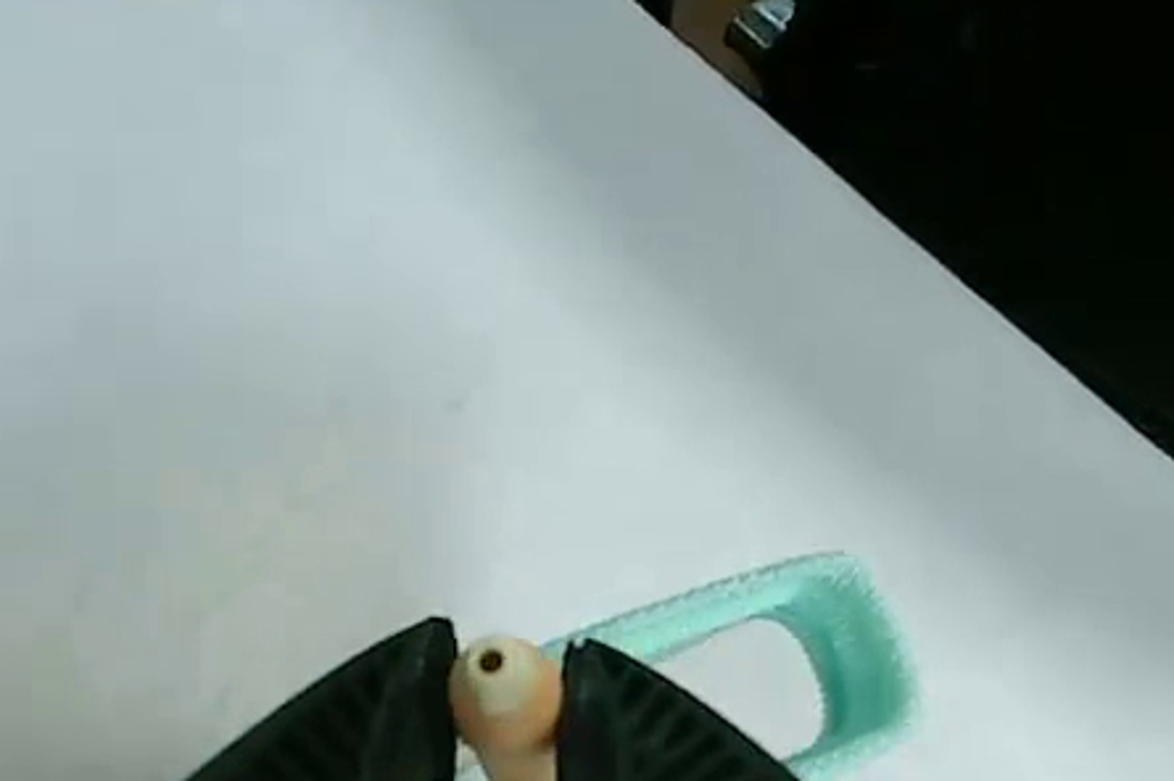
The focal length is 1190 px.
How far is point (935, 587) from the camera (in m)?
0.40
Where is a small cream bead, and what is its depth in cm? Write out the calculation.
Position in the image: (497, 713)
Edge pixels: (457, 726), (555, 726)
Apparent span = 555 - 457 = 98 px
Physical span ≈ 1.1 cm
Distance = focal length * physical span / apparent span = 1190 * 1.1 / 98 = 13.4 cm
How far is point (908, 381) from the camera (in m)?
0.44
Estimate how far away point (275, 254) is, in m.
0.42
